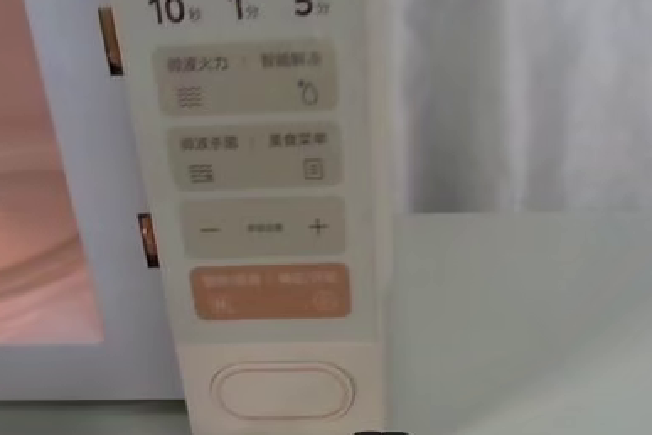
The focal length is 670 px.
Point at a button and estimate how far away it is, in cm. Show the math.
Location: (282, 390)
Edges: (211, 391), (354, 391)
Span in the image = 354 - 211 = 143 px
True span ≈ 5.8 cm
Distance = focal length × true span / span in the image = 670 × 5.8 / 143 = 27.2 cm
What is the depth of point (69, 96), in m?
0.218
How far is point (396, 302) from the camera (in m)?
0.396
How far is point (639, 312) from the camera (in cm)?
37.7
